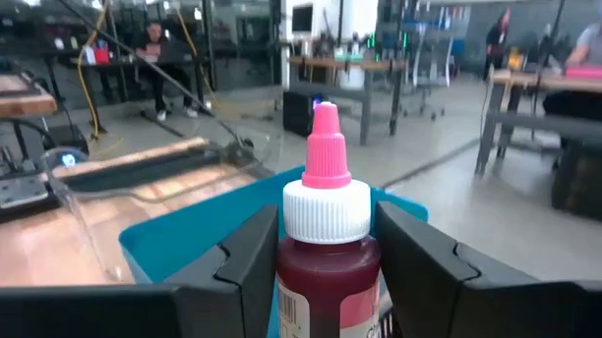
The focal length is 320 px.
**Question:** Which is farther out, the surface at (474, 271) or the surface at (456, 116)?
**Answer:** the surface at (456, 116)

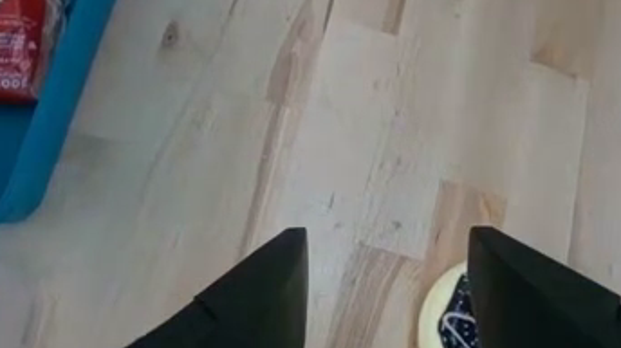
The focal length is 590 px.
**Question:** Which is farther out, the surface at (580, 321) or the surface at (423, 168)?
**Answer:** the surface at (423, 168)

